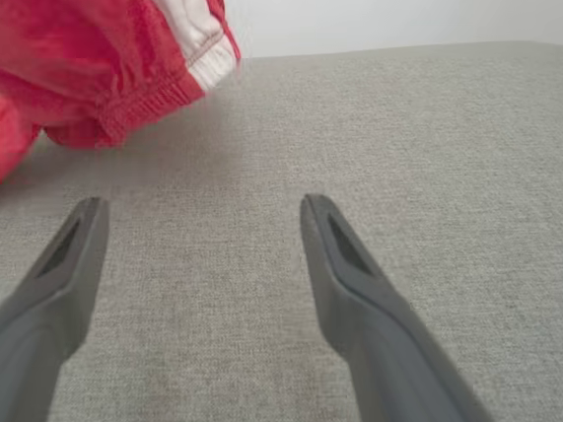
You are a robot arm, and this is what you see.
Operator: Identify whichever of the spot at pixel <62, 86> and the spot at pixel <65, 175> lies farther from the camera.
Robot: the spot at pixel <65, 175>
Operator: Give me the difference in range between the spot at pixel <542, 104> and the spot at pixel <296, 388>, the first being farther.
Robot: 0.167m
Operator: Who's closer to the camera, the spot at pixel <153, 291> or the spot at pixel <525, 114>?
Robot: the spot at pixel <153, 291>
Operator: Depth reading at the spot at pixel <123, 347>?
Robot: 0.183m
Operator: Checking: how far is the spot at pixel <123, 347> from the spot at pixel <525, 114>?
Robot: 0.285m
